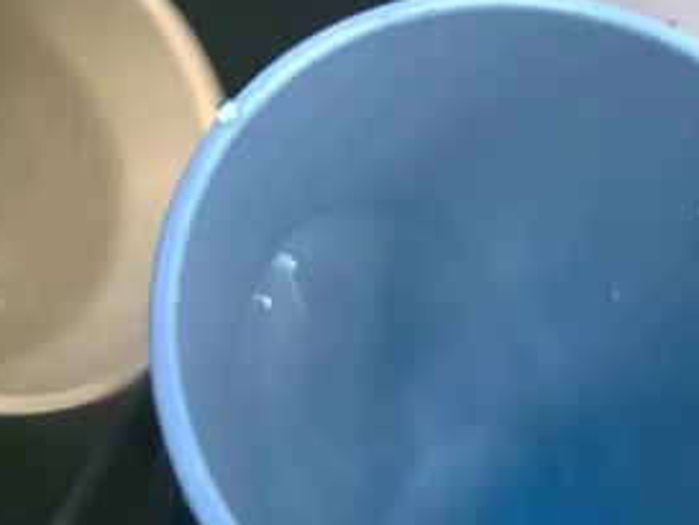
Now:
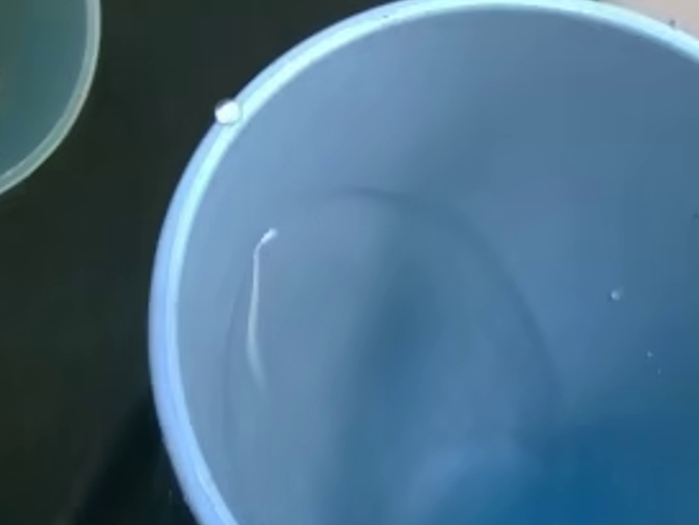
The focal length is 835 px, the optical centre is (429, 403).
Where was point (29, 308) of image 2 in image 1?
out of view
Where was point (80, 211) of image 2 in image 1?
out of view
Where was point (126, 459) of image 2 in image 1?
on the gripper
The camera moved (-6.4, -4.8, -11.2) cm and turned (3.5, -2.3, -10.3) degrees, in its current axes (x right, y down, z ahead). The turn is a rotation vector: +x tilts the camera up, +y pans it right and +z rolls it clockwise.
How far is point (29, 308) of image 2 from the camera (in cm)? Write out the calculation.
Match in image 1: out of view, so can't triangulate
Estimated depth ≈ 23.9 cm
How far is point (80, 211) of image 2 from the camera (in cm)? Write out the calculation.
Match in image 1: out of view, so can't triangulate
Estimated depth ≈ 24.5 cm
